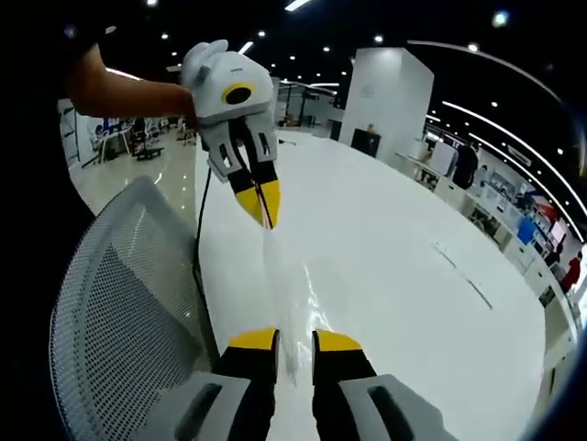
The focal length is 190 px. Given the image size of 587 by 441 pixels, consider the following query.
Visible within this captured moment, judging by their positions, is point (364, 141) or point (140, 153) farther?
point (140, 153)

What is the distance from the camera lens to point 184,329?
0.658ft

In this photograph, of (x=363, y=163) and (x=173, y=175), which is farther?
(x=173, y=175)

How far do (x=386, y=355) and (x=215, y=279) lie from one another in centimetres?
27.9

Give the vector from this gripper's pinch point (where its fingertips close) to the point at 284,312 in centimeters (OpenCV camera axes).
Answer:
(-2.4, 5.2, 12.5)

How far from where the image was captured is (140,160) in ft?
10.059

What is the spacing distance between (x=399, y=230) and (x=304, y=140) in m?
1.149

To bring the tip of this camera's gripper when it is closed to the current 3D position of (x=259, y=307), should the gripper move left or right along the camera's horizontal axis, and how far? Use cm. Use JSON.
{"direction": "left", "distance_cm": 6.0}

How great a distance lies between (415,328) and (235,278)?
0.305 meters

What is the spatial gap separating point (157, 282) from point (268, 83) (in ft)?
0.892

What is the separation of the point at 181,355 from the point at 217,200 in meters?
0.380

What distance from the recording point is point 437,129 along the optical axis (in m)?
3.170

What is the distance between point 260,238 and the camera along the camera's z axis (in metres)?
0.371

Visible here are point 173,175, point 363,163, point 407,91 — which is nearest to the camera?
point 363,163

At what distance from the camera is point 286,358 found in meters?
0.199

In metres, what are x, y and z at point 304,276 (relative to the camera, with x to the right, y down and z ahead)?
(0.017, 0.067, 0.312)

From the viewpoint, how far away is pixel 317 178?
68.6cm

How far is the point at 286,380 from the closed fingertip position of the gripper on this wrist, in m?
0.123

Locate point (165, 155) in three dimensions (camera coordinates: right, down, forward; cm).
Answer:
(-280.3, -173.7, 327.9)

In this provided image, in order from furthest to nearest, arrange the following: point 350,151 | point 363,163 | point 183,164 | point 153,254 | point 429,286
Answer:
point 183,164 > point 350,151 > point 363,163 > point 429,286 > point 153,254

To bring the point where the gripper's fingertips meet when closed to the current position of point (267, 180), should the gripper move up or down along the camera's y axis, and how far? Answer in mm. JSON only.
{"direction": "up", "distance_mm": 111}

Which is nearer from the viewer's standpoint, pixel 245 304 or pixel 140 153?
pixel 245 304

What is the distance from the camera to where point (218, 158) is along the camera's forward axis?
0.563 ft

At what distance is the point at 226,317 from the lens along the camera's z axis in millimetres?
231

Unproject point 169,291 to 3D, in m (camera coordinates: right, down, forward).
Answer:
(-0.177, 0.080, 0.225)

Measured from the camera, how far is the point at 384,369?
19.1 centimetres

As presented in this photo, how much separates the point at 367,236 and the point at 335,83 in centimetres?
545.7
